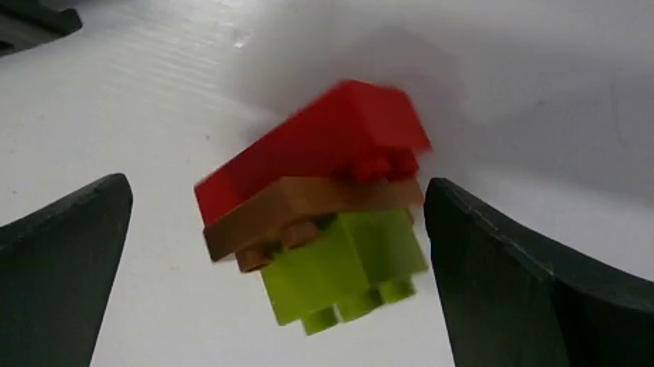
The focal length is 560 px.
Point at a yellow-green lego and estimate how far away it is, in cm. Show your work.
Pixel: (335, 278)
Edges: (270, 297), (414, 239)
Size in pixels = √((414 - 270)² + (297 - 239)²) = 155 px
Real size ≈ 3.9 cm
Depth = focal length × real size / size in pixels = 560 × 3.9 / 155 = 14.1 cm
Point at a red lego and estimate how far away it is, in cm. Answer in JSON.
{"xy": [360, 133], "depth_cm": 13.5}
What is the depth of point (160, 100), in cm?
18.6
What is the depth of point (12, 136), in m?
0.216
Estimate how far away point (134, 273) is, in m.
0.237
